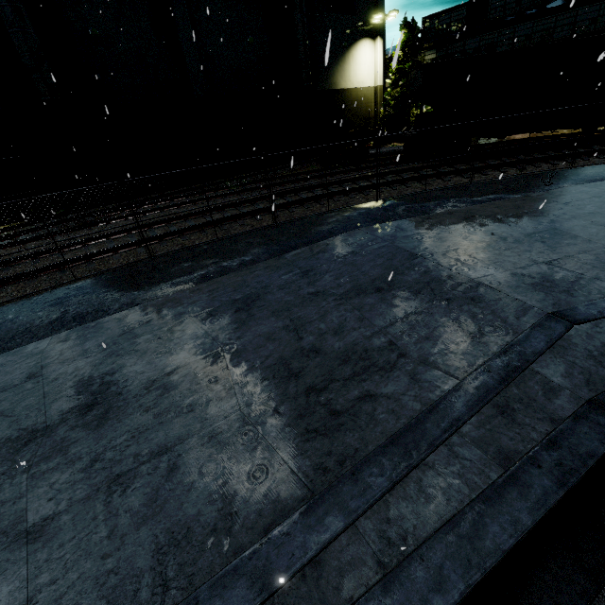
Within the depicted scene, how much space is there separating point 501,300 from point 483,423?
2401mm

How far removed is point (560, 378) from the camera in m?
3.22

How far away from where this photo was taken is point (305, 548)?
7.17 feet

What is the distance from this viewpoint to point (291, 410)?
3.28 m

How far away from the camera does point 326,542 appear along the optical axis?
221 centimetres

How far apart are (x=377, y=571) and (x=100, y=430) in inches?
122

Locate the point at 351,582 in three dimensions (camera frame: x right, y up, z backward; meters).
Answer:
(0.33, -1.87, -2.02)

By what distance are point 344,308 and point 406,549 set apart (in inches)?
126

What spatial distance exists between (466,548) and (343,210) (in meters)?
9.93

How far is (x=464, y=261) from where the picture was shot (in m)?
5.79

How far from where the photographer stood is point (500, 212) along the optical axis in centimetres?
795

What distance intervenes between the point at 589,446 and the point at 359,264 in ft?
14.4

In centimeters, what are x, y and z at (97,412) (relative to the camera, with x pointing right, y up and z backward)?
(-245, -132, -362)

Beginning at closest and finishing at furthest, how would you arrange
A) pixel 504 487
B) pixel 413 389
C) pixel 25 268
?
pixel 504 487, pixel 413 389, pixel 25 268

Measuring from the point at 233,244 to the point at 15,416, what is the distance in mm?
6262

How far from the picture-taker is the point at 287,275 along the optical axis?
6.23 metres

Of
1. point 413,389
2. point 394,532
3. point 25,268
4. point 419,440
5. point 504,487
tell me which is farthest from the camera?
point 25,268

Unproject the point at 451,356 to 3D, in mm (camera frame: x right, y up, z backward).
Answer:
(1808, -660, -3674)

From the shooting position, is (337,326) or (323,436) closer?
(323,436)

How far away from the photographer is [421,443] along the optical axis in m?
2.75

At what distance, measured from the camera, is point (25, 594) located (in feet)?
7.16

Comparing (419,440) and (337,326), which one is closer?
(419,440)

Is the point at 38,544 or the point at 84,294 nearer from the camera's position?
the point at 38,544
